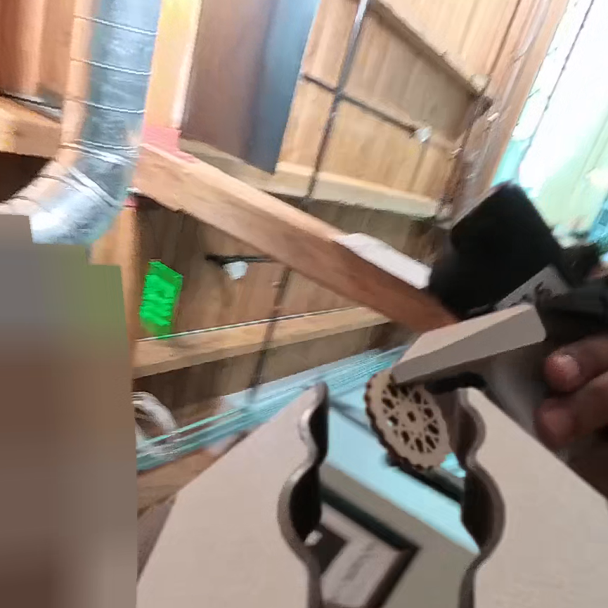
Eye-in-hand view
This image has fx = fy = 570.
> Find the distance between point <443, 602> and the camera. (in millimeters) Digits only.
2317
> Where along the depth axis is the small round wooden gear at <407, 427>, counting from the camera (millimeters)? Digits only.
160
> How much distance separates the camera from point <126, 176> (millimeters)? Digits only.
2398
